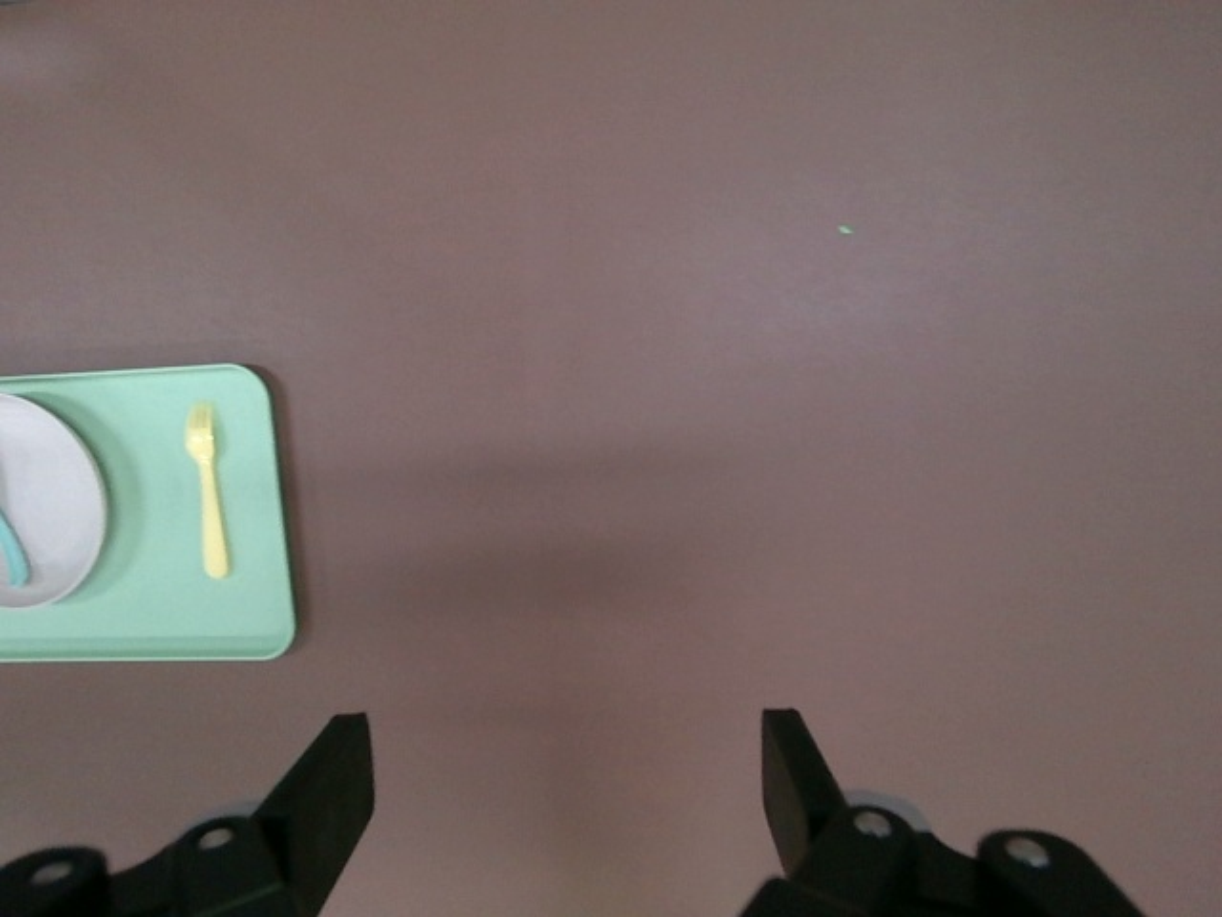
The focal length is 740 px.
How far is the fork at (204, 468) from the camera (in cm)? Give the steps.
Physical size ≈ 15.5 cm
Edge pixels: (197, 404), (216, 577)
Size in pixels = √((216 - 197)² + (577 - 404)²) = 174 px
Distance = focal length × physical size / size in pixels = 740 × 15.5 / 174 = 65.9 cm
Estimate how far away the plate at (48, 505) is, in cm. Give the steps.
Physical size ≈ 17.2 cm
Edge pixels: (53, 415), (53, 602)
Size in pixels = 602 - 415 = 187 px
Distance = focal length × physical size / size in pixels = 740 × 17.2 / 187 = 68.1 cm
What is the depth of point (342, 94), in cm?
58.6
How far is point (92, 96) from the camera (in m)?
0.611
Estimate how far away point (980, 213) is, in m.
0.543
